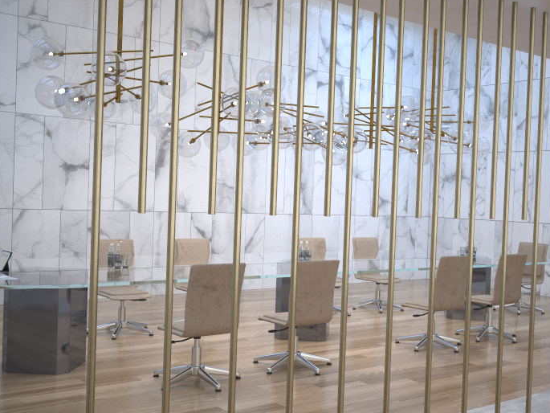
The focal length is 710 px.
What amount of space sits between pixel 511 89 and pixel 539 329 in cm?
630

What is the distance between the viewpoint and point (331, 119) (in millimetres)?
2555

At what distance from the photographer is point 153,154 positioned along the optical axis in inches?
418

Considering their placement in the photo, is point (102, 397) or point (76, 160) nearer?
point (102, 397)

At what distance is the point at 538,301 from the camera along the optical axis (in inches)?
444

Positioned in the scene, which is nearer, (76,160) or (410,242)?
(76,160)

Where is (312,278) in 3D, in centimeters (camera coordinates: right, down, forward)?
(33, 62, 617)

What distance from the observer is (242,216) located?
38.0ft

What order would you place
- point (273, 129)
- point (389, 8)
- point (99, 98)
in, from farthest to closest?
point (389, 8) > point (273, 129) > point (99, 98)

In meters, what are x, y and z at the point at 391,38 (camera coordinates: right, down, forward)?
(2.20, -3.16, 13.39)

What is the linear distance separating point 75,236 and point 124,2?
11.1ft

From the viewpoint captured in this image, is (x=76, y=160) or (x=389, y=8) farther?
(x=76, y=160)

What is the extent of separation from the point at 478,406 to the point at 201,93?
280 inches

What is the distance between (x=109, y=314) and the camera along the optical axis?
8.95 meters

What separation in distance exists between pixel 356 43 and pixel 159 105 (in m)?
8.34

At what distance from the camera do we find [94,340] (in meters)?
2.07

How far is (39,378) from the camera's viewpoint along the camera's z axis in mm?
5856

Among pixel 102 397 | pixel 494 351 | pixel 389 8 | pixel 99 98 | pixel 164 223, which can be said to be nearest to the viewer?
pixel 99 98

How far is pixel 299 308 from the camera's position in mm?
6148

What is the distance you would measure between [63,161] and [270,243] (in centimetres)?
368

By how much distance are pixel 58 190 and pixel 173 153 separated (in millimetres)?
8071

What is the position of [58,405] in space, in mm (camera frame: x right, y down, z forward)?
(-1531, 1408, 5125)

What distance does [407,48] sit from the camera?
44.8 feet
